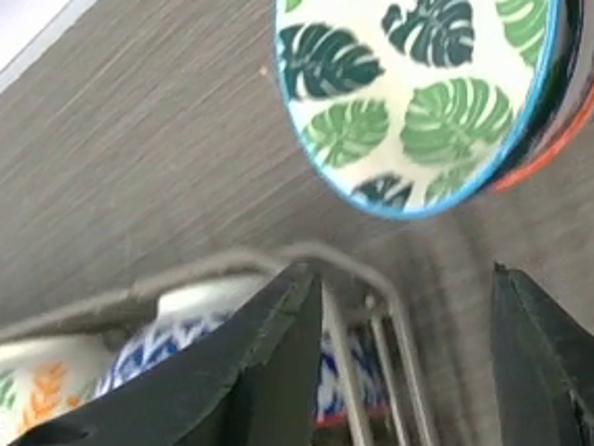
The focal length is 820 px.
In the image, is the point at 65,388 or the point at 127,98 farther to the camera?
the point at 127,98

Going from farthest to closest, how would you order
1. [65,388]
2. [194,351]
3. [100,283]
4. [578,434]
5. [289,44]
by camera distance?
1. [100,283]
2. [65,388]
3. [289,44]
4. [194,351]
5. [578,434]

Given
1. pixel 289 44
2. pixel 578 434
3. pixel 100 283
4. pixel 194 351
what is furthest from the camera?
pixel 100 283

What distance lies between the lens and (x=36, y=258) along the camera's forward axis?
21.39 inches

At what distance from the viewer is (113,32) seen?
1.568 ft

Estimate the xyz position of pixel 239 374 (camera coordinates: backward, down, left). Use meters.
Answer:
(-0.095, 0.017, 0.006)

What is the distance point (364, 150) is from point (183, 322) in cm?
8.9

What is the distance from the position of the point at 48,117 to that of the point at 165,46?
4.59 inches

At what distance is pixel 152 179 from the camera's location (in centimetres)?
46.1

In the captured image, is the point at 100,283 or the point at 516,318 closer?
the point at 516,318

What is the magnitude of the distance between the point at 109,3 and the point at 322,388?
30.1 centimetres

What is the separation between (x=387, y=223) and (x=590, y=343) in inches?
10.01

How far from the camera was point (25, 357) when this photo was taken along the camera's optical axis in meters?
0.39

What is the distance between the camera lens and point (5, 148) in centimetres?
56.2

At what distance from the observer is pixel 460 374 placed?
0.33 metres

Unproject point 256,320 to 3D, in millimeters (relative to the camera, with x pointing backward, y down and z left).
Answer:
(-116, 13, 5)

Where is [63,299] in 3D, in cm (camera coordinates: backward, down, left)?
(-52.7, 4.6, 14.1)

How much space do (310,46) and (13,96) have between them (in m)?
0.33

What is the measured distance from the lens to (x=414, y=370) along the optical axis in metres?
0.33

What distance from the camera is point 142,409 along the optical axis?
0.09m

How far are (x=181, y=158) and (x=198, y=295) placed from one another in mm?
156

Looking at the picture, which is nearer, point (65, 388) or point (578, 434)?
point (578, 434)

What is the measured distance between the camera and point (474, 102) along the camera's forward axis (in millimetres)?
265
